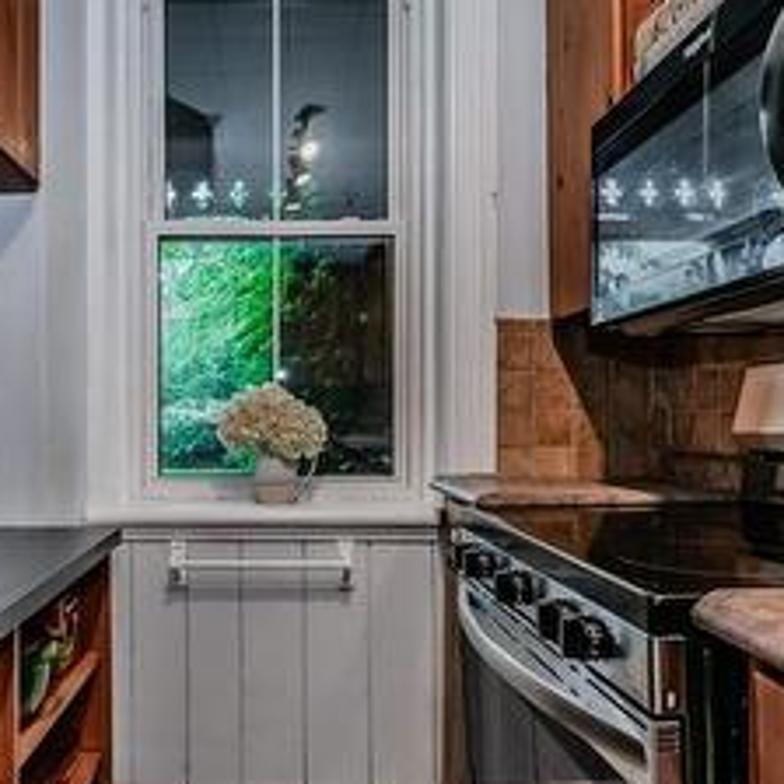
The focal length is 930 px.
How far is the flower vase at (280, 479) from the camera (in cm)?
252.7
